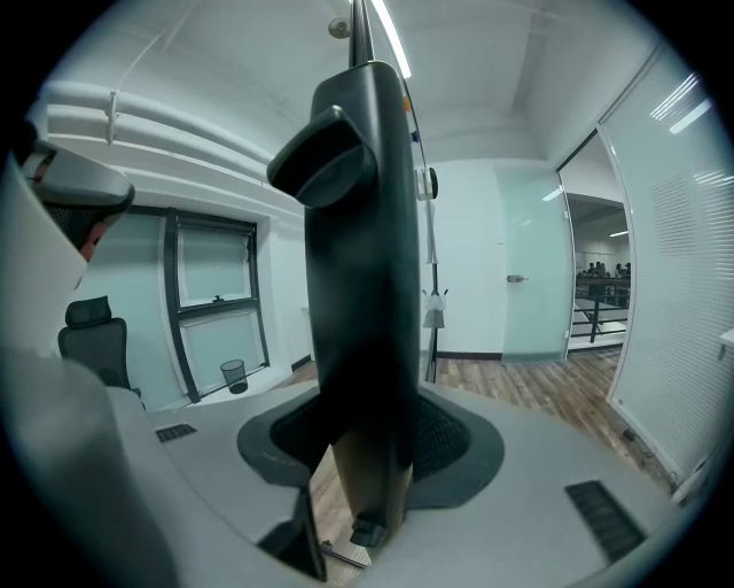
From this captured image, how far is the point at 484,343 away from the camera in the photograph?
6.139ft

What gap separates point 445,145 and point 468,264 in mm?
1633

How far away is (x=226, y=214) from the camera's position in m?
1.369

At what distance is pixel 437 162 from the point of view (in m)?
1.846

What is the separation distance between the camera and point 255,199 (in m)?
1.492

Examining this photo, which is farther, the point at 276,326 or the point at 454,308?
the point at 454,308

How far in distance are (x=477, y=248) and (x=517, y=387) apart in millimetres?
1539

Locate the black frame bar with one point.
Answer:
(358, 265)

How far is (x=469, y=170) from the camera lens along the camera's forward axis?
1.700 m

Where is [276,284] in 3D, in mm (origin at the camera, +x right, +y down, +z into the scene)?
(-1010, -107, 1757)

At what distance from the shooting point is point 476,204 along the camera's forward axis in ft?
5.677

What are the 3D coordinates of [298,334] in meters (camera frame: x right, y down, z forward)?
(-0.909, 0.521, 2.101)

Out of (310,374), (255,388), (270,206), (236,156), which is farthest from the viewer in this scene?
(310,374)

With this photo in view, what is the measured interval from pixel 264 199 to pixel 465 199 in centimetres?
228.6

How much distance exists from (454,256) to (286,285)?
79.19 inches

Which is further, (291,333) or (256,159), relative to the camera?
(291,333)

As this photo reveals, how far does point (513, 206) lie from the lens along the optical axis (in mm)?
1547

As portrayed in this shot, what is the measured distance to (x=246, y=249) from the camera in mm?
1730
